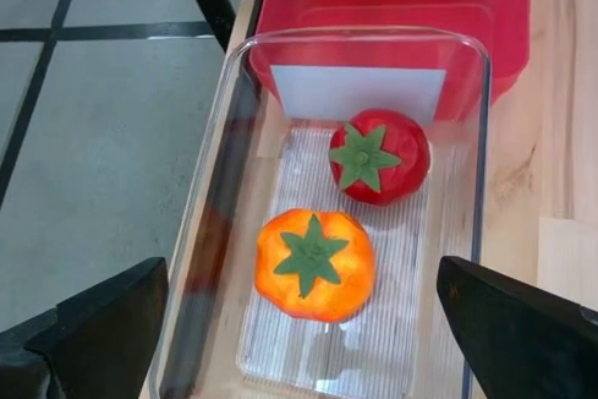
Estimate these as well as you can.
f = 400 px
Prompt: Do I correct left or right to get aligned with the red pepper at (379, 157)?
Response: Right.

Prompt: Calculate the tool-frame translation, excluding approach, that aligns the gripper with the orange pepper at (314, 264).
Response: Right: 2 centimetres, down: 6 centimetres.

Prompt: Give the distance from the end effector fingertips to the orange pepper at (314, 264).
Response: 14 centimetres.

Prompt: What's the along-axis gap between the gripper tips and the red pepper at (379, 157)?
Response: 15 centimetres.

